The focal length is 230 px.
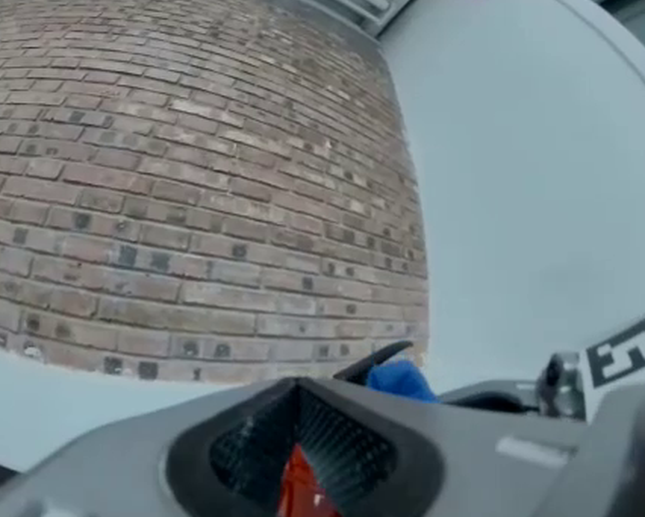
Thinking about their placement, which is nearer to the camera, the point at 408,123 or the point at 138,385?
the point at 138,385

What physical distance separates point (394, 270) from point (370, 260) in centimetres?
12.3

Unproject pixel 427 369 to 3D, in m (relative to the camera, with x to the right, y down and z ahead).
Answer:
(0.431, 0.434, 0.840)

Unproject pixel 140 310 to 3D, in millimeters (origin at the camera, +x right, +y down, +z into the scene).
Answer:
(-371, 106, 371)

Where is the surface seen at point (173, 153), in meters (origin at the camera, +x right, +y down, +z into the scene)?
(-0.365, -0.271, 0.471)

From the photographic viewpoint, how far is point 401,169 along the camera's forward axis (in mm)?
1013

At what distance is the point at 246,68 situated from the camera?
0.66 meters

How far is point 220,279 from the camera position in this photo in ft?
1.59

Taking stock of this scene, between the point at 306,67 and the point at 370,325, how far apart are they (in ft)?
3.50

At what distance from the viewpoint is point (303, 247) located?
62.7cm

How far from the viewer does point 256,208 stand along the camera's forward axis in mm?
572

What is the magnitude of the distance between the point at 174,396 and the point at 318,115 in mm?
975

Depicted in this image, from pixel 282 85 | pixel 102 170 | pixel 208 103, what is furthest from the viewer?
pixel 282 85

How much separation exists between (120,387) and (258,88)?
94.2 cm

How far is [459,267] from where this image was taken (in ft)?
2.79

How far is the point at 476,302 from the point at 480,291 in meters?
0.04

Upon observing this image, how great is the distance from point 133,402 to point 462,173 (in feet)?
4.26

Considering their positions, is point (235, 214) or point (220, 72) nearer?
point (235, 214)

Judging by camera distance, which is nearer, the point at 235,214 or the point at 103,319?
the point at 103,319

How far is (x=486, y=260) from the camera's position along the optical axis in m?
0.77

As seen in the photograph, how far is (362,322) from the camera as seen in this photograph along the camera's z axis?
2.275 ft

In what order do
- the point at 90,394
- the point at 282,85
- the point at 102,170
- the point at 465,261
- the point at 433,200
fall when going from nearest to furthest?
the point at 90,394, the point at 102,170, the point at 282,85, the point at 465,261, the point at 433,200

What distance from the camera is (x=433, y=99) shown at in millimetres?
1031
